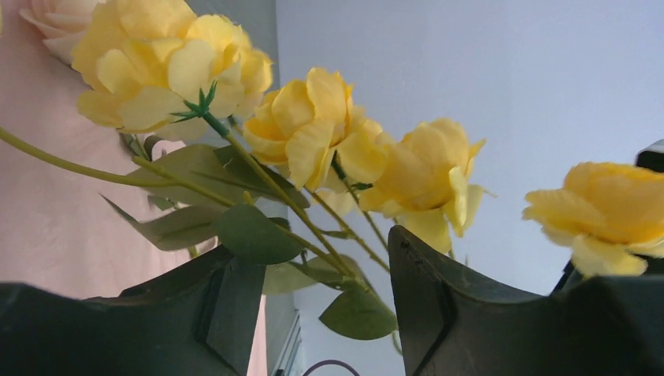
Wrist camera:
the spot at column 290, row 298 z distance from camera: 70.6 cm
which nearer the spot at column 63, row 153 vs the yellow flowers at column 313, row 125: the yellow flowers at column 313, row 125
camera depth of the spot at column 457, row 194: 12.2 cm
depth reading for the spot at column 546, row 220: 16.5 cm
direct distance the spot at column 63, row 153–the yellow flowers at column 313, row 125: 14.2 cm
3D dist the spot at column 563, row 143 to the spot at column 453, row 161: 75.2 cm
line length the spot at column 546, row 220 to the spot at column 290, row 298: 61.1 cm
